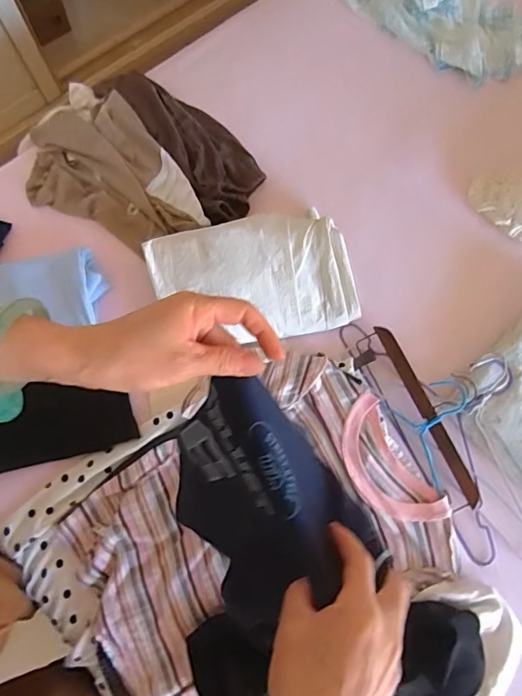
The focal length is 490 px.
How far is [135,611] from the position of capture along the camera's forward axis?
2.348 ft

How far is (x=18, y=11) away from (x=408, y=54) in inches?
35.21

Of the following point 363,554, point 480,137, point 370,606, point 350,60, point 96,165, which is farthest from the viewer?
point 480,137

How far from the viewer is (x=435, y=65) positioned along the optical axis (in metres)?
0.976

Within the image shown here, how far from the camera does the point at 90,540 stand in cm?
75.2

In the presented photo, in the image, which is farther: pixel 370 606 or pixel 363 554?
pixel 363 554

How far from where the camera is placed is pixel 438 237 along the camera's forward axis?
0.897 meters

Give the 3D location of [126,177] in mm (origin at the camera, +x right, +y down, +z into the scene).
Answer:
(-245, -314, 883)

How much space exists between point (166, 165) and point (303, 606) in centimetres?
76.5

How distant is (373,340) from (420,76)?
618 millimetres

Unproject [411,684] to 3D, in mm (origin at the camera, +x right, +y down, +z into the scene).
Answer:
(195, 431, 655)

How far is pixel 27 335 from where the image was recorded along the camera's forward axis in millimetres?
307

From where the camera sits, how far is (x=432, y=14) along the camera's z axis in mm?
970

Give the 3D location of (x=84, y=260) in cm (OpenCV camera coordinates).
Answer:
(-29.3, -14.8, 81.7)

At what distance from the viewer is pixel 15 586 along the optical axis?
710 millimetres

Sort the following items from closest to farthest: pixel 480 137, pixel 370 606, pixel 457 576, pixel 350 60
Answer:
pixel 370 606 → pixel 457 576 → pixel 350 60 → pixel 480 137

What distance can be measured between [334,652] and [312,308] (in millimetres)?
569

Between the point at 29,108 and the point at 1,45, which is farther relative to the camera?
the point at 29,108

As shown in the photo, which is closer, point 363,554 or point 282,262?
point 363,554

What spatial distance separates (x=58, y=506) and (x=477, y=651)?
0.627m

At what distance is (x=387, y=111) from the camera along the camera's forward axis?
1.019 metres

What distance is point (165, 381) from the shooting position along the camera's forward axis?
0.329 m

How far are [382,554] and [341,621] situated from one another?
0.276ft
